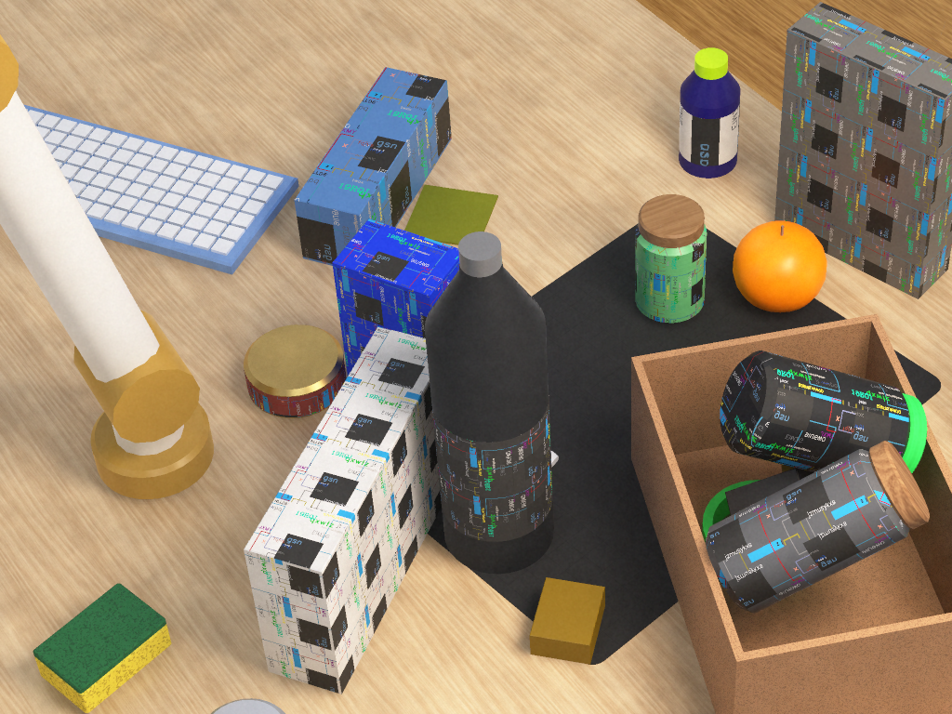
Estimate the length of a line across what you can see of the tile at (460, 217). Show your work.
Actual size ≈ 7.1 cm
Endpoints: (413, 210), (487, 221)
Size in the image = √((487 - 413)² + (221 - 210)²) = 75 px
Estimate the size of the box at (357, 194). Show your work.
Actual size ≈ 21.6 cm
Endpoints: (312, 261), (437, 78)
Size in the image = √((437 - 312)² + (261 - 78)²) = 222 px
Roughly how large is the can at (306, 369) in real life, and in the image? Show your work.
Actual size ≈ 8.4 cm
Endpoints: (246, 378), (344, 364)
Size in the image = √((344 - 246)² + (378 - 364)²) = 99 px
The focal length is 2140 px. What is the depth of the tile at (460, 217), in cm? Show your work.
Depth = focal length · actual size / size in the image = 2140 · 7.1 / 75 = 202.6 cm
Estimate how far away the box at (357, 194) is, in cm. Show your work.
Depth = focal length · actual size / size in the image = 2140 · 21.6 / 222 = 208.2 cm
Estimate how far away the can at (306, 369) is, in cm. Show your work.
Depth = focal length · actual size / size in the image = 2140 · 8.4 / 99 = 181.6 cm
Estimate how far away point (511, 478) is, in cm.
160.6
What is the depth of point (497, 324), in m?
1.51
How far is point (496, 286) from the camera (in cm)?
150.3
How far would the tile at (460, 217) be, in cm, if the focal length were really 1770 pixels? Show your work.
Depth = focal length · actual size / size in the image = 1770 · 7.1 / 75 = 167.6 cm
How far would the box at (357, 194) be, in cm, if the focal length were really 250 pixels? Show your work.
Depth = focal length · actual size / size in the image = 250 · 21.6 / 222 = 24.3 cm
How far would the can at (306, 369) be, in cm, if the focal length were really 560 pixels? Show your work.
Depth = focal length · actual size / size in the image = 560 · 8.4 / 99 = 47.5 cm
